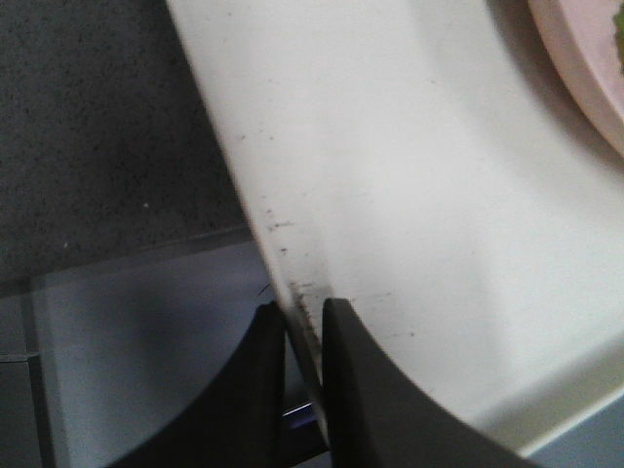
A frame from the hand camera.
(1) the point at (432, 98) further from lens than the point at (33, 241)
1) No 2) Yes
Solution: 1)
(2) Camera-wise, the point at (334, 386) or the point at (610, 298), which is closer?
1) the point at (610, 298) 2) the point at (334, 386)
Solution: 2)
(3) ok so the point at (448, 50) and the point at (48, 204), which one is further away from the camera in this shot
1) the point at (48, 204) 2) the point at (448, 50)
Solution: 1)
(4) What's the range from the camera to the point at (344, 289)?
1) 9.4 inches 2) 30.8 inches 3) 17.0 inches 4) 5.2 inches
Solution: 4)
